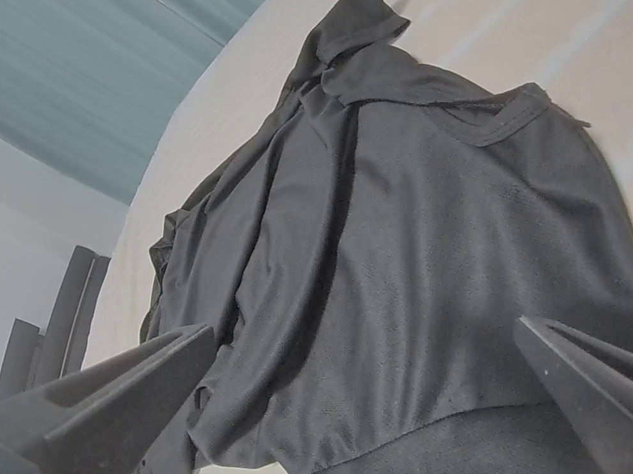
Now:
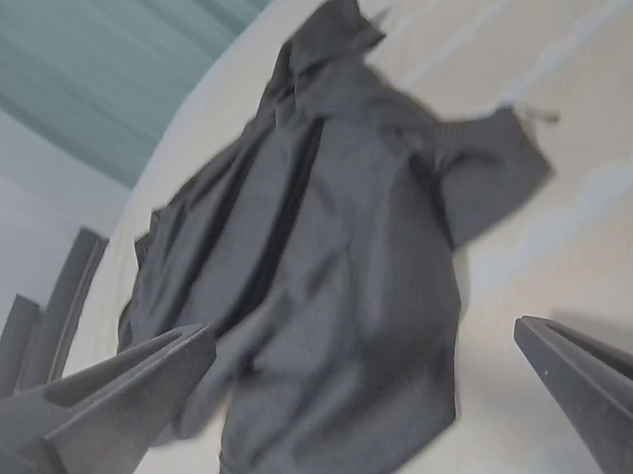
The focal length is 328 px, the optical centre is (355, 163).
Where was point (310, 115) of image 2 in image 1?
[346, 101]
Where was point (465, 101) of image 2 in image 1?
[507, 77]
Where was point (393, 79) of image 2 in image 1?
[429, 62]
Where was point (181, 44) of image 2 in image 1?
[170, 52]
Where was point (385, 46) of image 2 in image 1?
[410, 32]
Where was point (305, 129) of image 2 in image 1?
[342, 115]
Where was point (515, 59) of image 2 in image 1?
[551, 35]
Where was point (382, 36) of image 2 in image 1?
[407, 23]
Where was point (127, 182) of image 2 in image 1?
[123, 197]
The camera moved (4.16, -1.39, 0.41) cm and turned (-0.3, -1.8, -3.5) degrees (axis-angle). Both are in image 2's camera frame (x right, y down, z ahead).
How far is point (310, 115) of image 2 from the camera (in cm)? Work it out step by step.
Same point in image 1: (346, 101)
Lens distortion: small
Corrected for the turn = (346, 101) rotated by (0.3, 1.8, 3.5) degrees = (360, 99)
Disparity in x = 360 - 310 = 50 px
Pixels from centre = 360 - 355 = 5 px
Depth = (focal length · move right - pixels from centre · move ahead) / disparity = (328 · 4.16 - 5 · 0.41) / 50 = (1364.48 - 2.05) / 50 = 1362.43 / 50 = 27.2 cm
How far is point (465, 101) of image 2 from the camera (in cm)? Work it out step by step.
Same point in image 1: (507, 77)
Lens distortion: too large to triangulate
Depth by eye ≈ 18.1 cm
